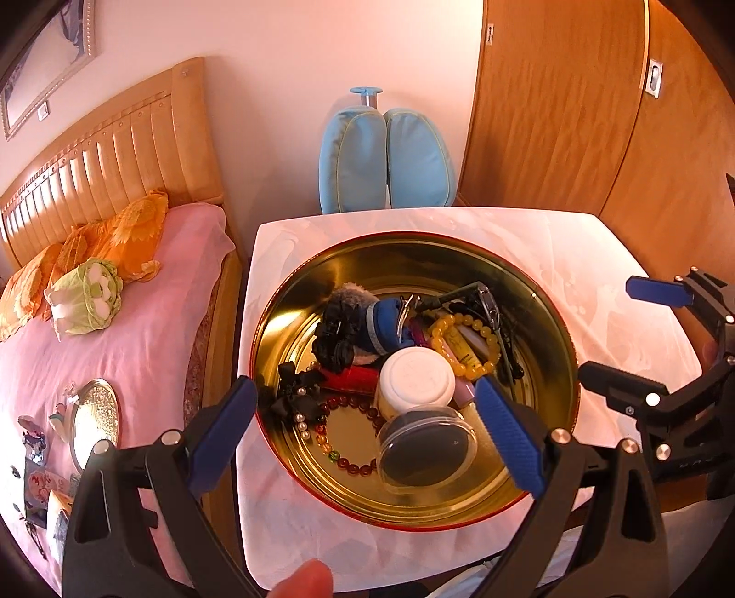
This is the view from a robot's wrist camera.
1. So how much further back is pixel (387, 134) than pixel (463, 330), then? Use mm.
441 mm farther.
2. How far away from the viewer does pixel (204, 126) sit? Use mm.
753 mm from the camera.
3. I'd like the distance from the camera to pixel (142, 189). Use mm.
Roughly 801 mm.
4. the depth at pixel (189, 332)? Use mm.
650 mm from the camera.
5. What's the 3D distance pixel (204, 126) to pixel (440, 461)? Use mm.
About 1144 mm, straight-line.
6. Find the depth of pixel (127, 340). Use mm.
Roughly 526 mm.
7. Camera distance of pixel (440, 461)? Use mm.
Roughly 174 mm from the viewpoint.
